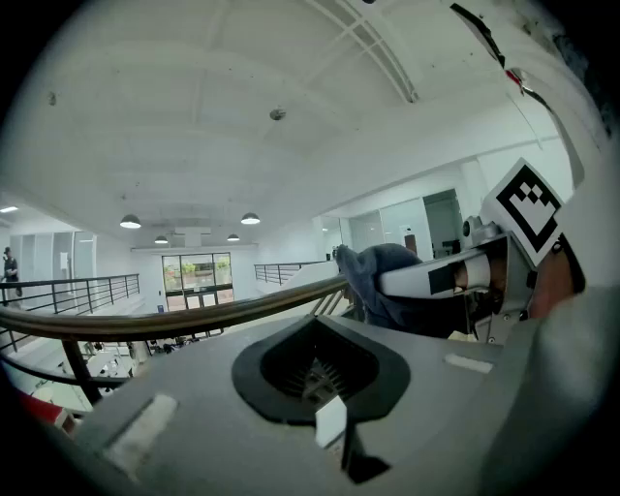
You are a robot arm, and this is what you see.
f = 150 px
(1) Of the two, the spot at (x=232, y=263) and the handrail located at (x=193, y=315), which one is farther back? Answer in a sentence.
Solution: Between the spot at (x=232, y=263) and the handrail located at (x=193, y=315), the greater distance from the camera belongs to the spot at (x=232, y=263).
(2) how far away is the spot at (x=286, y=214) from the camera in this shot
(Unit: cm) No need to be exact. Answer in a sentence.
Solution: Measured from the camera, the spot at (x=286, y=214) is 441 cm away.
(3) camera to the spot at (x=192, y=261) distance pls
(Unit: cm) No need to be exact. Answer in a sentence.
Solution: From the lens, the spot at (x=192, y=261) is about 594 cm away.
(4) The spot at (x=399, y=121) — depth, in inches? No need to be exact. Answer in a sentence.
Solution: The spot at (x=399, y=121) has a depth from the camera of 70 in.
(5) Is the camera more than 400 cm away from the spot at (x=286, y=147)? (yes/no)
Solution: No.
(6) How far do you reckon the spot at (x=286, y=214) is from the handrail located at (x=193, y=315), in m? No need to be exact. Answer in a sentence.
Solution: The direct distance between the spot at (x=286, y=214) and the handrail located at (x=193, y=315) works out to 4.26 m.
